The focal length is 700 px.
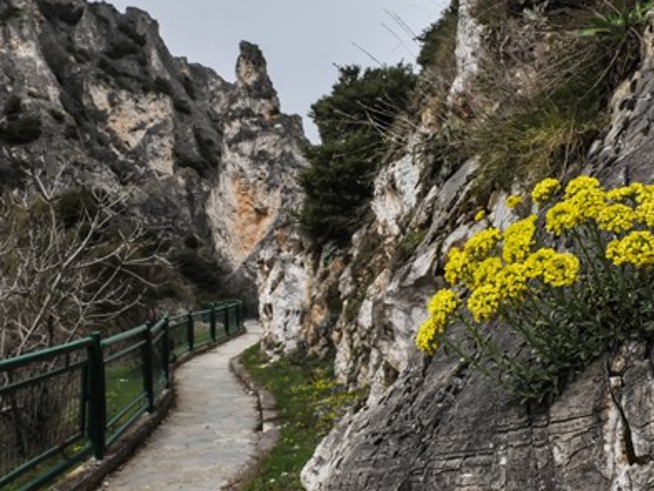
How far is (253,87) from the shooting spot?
51.3 meters

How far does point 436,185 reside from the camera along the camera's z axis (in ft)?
24.5

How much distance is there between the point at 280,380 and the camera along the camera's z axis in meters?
13.3

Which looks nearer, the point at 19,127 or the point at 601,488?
the point at 601,488

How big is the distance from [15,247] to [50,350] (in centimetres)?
462

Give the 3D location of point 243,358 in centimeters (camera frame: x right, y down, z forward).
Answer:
(-216, 293, 1815)

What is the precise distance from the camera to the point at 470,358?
9.49 feet

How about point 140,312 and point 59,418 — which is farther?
point 140,312

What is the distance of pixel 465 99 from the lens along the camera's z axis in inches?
269

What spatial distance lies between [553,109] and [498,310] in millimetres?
2603

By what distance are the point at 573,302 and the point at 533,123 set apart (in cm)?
256

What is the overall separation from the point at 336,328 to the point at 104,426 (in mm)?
6250

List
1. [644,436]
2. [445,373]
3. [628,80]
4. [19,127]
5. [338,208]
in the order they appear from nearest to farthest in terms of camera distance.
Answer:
[644,436], [445,373], [628,80], [338,208], [19,127]

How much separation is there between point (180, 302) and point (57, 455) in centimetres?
2464

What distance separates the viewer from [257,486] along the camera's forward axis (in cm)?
626

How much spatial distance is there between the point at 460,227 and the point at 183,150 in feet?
167

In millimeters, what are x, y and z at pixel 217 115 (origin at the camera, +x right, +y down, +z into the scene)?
(-10497, -12410, 66241)

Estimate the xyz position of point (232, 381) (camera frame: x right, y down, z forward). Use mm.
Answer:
(-1927, 2758, 14193)

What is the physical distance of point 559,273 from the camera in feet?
8.49

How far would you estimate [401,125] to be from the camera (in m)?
8.65

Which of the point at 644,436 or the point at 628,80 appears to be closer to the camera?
the point at 644,436

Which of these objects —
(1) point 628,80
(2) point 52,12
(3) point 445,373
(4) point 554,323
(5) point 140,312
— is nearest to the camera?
(4) point 554,323

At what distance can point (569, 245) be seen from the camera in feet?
10.9
